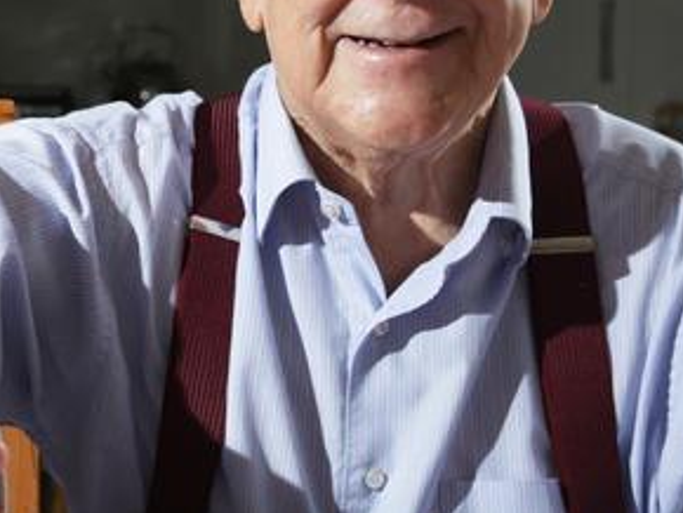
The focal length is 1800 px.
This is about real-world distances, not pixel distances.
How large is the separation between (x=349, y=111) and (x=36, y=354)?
0.94ft

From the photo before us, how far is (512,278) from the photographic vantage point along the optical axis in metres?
1.29

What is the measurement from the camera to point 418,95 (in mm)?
1271

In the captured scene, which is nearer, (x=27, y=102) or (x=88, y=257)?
(x=88, y=257)

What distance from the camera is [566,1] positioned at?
17.9 feet

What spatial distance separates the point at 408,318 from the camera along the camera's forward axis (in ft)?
4.19

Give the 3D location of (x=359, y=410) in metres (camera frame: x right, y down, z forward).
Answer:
(0.01, 0.11, 1.26)

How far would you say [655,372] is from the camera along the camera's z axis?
128 cm

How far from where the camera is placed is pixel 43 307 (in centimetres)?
129

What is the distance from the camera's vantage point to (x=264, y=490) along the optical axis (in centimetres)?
123

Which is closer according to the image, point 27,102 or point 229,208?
point 229,208

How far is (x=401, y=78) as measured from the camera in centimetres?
127

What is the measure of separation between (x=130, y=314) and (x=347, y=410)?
0.17 m

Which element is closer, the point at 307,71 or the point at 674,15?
the point at 307,71

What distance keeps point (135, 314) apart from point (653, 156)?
41cm

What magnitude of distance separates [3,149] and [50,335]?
140mm

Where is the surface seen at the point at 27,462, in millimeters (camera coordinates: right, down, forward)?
(-259, 170, 1474)

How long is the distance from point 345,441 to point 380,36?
28 centimetres

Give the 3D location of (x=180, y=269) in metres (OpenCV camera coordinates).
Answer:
(-0.12, 0.01, 1.30)

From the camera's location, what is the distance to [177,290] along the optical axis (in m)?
1.28

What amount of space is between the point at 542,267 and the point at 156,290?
10.9 inches
